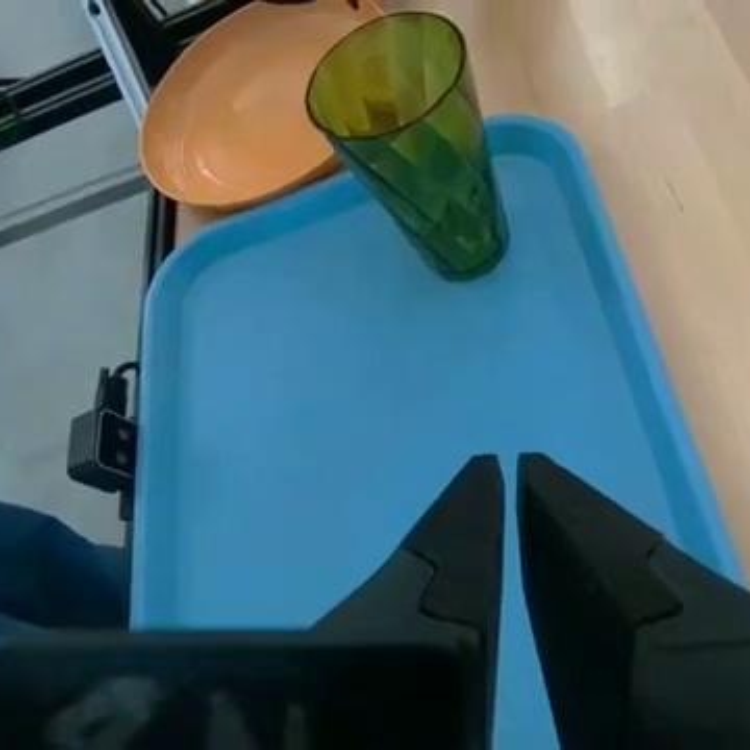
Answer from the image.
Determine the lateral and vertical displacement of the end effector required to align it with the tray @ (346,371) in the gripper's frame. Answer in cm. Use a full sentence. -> In the gripper's own frame, pointing the fingers straight at the tray @ (346,371) calls for a shift of 8 centimetres to the left and 11 centimetres down.
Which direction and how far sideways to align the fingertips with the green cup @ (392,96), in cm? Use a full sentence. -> In the left-right direction, the green cup @ (392,96) is displaced from the claw by 4 centimetres to the left.
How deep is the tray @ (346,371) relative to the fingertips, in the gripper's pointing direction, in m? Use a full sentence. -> In the gripper's forward direction, the gap from the tips to the tray @ (346,371) measures 0.35 metres.
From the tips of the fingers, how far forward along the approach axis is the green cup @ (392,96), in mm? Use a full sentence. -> Along the tool axis, the green cup @ (392,96) sits beyond the tool tip by 337 millimetres.
